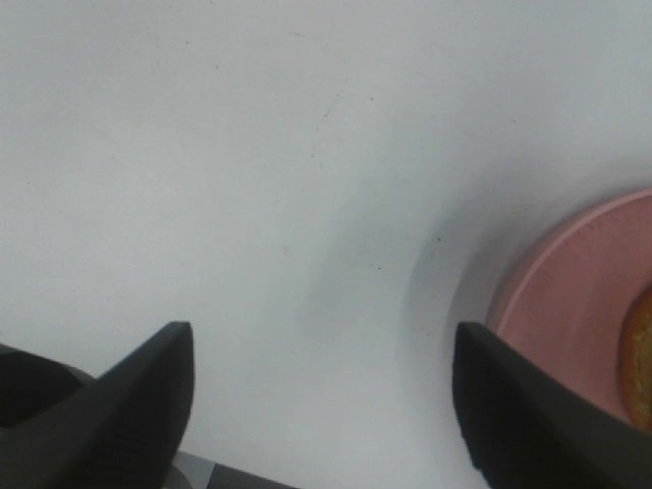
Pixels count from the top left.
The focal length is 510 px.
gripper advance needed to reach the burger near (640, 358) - 4.7 inches
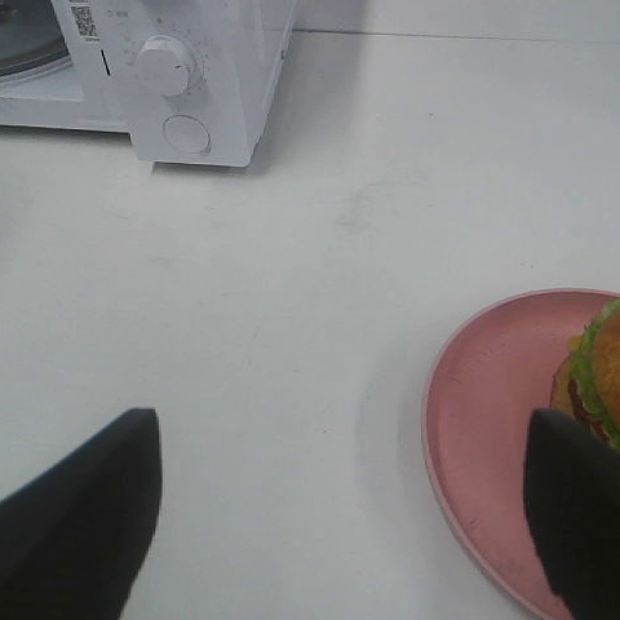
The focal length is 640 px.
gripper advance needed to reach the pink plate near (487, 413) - 9.0 inches
